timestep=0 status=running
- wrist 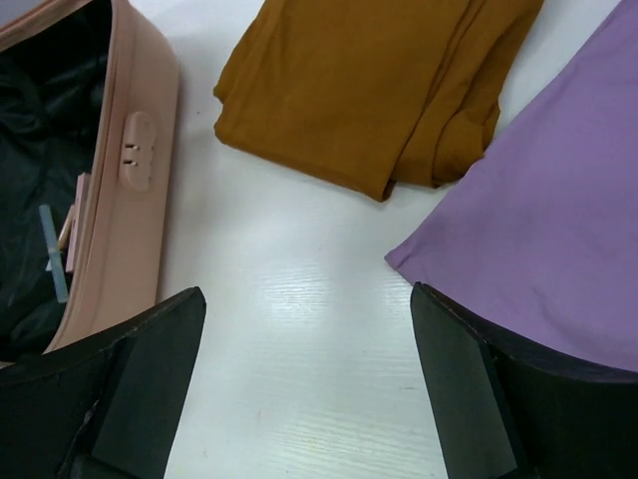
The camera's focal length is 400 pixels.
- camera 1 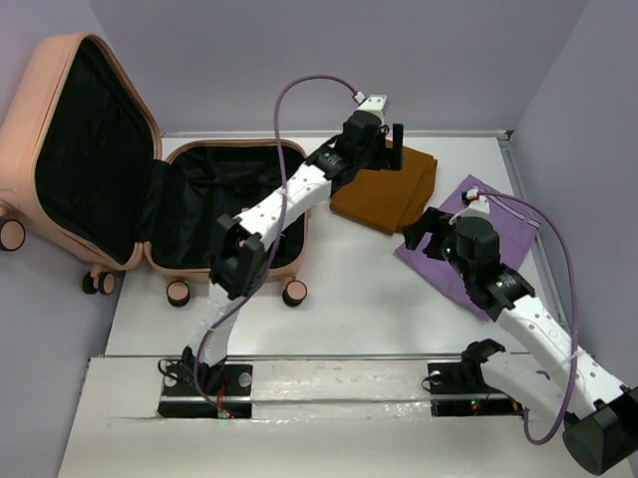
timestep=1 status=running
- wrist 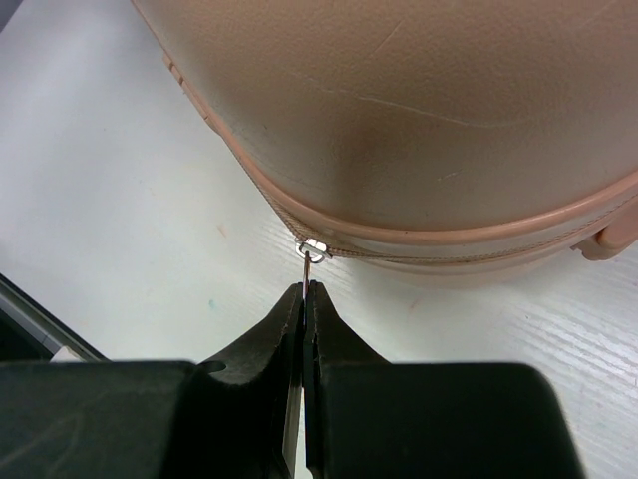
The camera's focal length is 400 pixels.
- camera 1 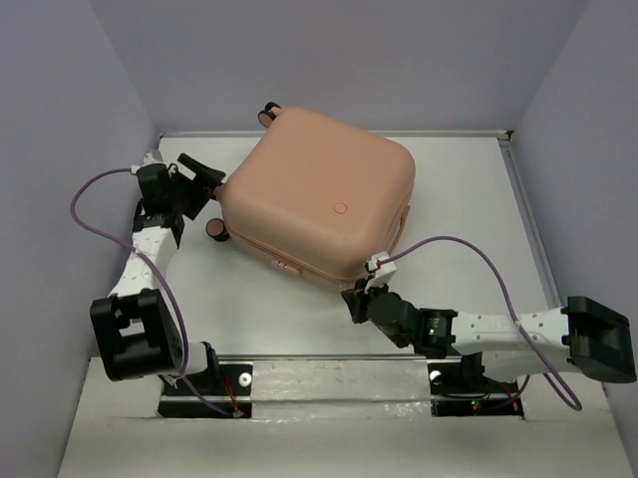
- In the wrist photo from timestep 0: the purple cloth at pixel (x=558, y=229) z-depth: 26.4 cm.
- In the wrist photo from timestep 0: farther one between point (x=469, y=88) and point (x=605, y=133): Point (x=469, y=88).
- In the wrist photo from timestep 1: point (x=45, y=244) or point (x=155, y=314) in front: Point (x=155, y=314).
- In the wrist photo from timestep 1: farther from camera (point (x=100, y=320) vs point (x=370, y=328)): Point (x=100, y=320).
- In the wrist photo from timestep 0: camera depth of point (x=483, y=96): 29.6 cm.
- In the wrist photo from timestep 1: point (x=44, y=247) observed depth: 35.6 cm.
